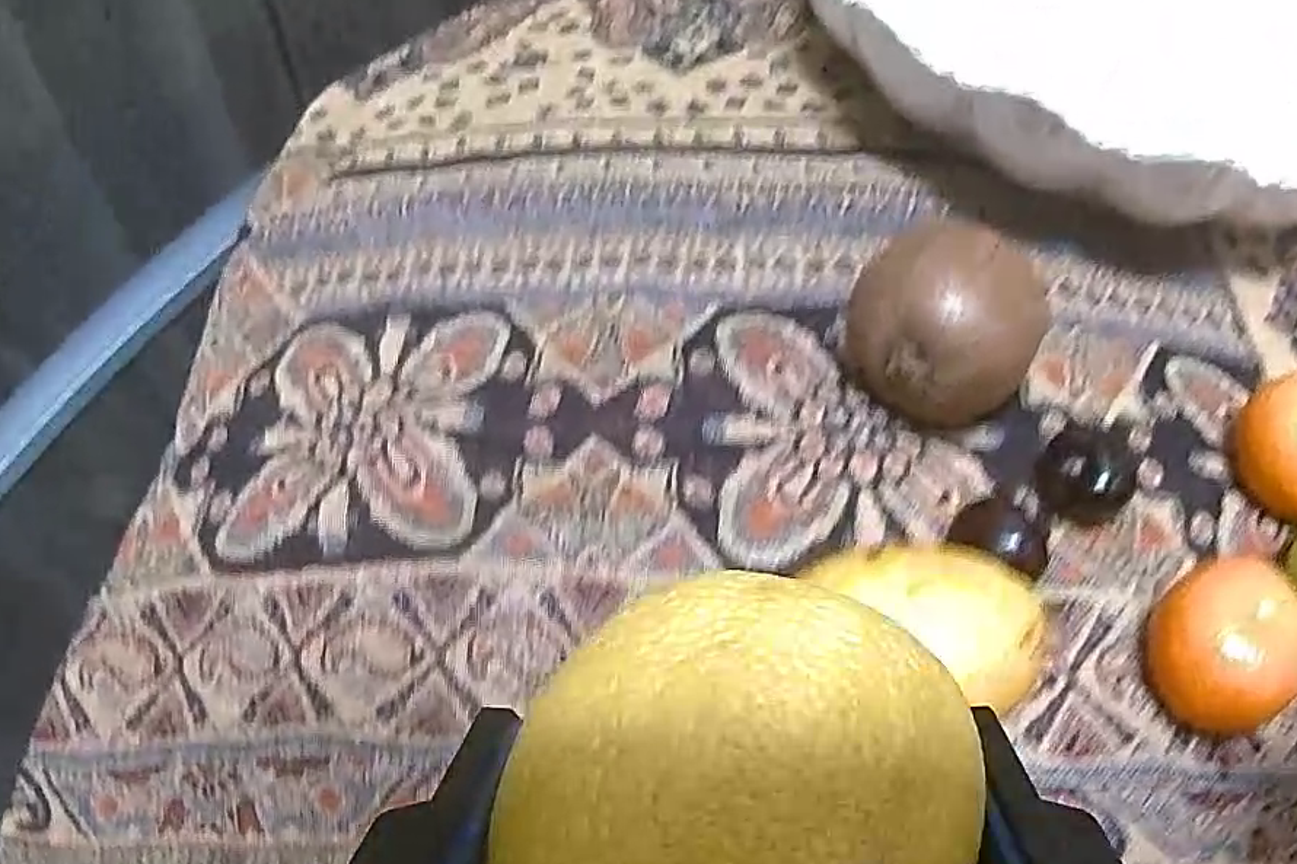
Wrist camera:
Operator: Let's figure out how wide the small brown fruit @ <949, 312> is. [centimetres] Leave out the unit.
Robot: 5.4
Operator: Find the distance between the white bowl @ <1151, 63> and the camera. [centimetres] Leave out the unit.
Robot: 36.6
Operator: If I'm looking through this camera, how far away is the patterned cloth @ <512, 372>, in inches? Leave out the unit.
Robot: 10.8
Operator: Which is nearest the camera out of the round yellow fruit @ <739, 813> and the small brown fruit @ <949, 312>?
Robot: round yellow fruit
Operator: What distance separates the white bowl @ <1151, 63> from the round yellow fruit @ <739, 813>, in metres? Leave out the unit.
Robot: 0.427
